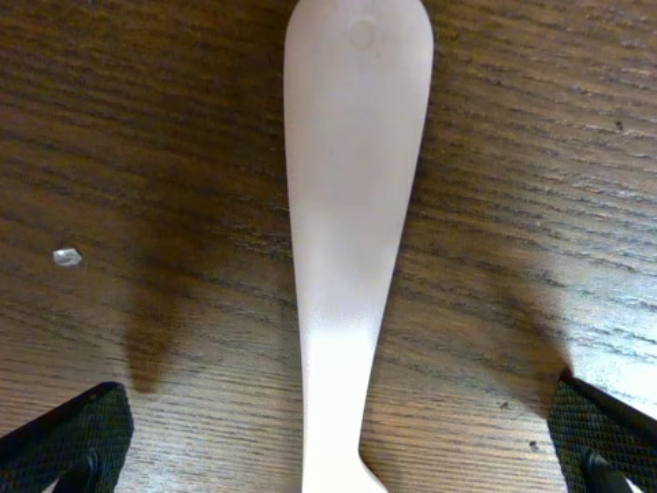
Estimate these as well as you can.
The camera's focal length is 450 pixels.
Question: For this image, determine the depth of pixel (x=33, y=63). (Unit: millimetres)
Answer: It's about 76 millimetres away.

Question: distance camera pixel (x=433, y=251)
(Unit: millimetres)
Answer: 84 millimetres, roughly.

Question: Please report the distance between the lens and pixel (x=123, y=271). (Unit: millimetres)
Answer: It's 91 millimetres away.

